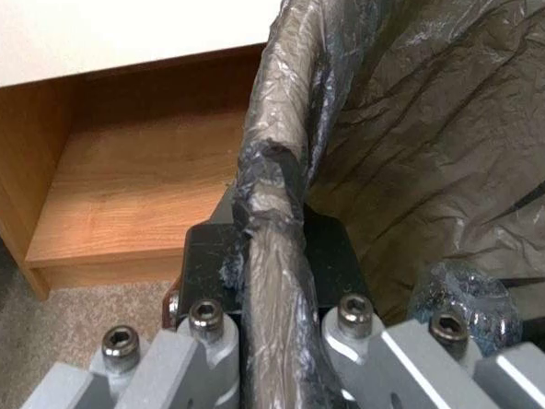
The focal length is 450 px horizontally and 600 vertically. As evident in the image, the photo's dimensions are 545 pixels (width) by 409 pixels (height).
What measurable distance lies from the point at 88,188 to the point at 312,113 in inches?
20.84

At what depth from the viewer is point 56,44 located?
14.98 inches

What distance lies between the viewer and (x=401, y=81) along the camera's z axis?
190 mm

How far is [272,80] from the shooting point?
121 mm

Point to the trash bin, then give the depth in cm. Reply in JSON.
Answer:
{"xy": [481, 117], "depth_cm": 20.6}

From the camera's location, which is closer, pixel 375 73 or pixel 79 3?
pixel 375 73

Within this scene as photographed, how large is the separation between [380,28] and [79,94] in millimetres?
619

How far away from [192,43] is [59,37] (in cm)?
11.9

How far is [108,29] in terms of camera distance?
1.253 feet

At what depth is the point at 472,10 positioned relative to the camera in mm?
179

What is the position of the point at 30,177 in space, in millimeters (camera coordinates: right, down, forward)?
(-311, -26, 545)

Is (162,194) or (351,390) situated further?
(162,194)

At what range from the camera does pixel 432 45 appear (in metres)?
0.184

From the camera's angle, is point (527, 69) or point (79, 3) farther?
point (79, 3)

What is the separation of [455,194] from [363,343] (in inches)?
5.65

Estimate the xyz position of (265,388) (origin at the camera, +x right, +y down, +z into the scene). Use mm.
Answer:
(-2, 27, 91)

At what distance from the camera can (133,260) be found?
21.83 inches

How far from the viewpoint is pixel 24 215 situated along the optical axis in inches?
20.99
